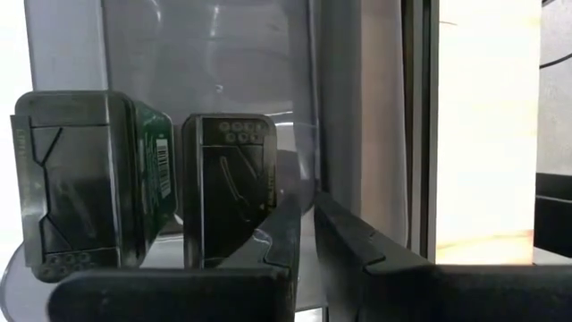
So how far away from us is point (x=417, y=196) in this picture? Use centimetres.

20.2 cm

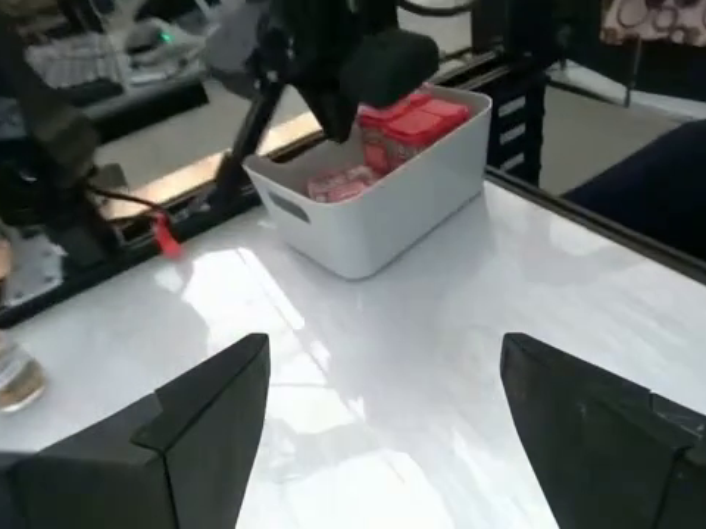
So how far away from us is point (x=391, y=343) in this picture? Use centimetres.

33.5 cm

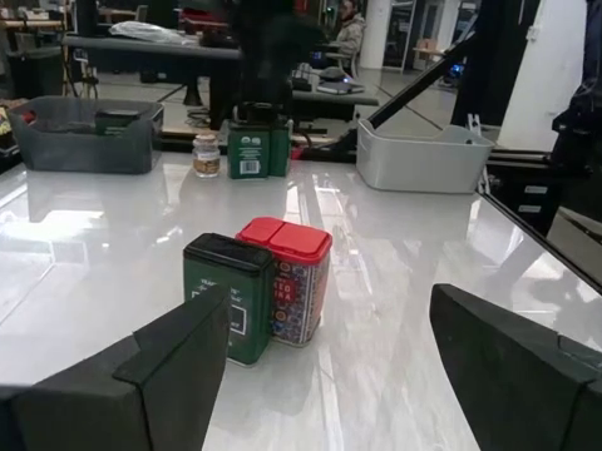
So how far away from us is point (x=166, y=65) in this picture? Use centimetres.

104.8 cm

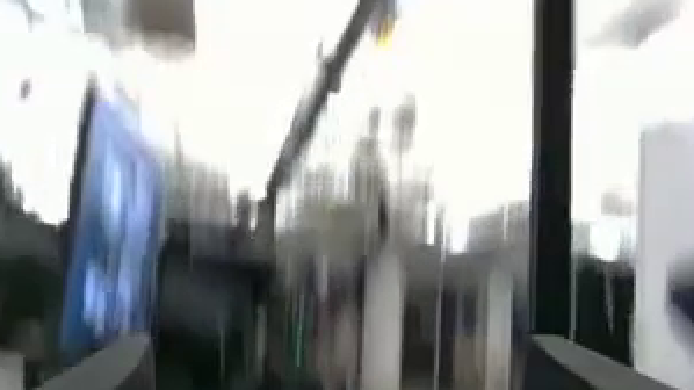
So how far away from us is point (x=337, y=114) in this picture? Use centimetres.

357.5 cm

